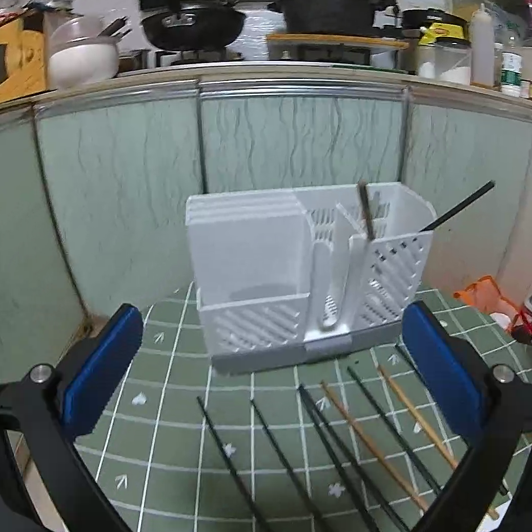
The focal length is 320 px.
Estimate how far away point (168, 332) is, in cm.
37.5
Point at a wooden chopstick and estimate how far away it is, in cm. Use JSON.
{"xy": [367, 208], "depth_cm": 23.9}
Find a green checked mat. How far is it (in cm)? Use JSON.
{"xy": [167, 418], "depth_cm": 26.3}
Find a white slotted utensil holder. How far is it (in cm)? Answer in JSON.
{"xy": [306, 269], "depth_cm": 28.3}
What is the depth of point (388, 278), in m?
0.304
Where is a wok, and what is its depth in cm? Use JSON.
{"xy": [193, 26], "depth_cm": 70.2}
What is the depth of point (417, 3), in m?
0.948
